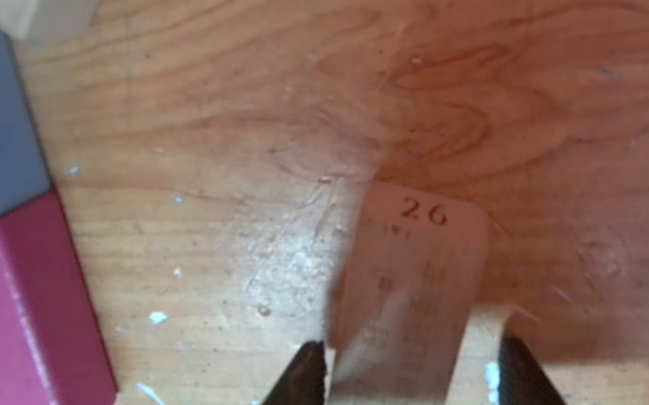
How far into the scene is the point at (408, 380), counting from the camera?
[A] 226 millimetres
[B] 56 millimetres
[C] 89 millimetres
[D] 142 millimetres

[C]

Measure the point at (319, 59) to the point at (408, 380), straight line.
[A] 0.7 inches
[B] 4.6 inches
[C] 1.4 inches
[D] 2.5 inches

[D]

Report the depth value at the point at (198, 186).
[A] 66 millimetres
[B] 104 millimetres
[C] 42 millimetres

[B]

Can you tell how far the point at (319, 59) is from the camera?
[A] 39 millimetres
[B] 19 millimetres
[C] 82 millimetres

[C]

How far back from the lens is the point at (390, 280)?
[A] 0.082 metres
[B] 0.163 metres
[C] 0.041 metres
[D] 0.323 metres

[A]

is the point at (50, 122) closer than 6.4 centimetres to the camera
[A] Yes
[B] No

[B]

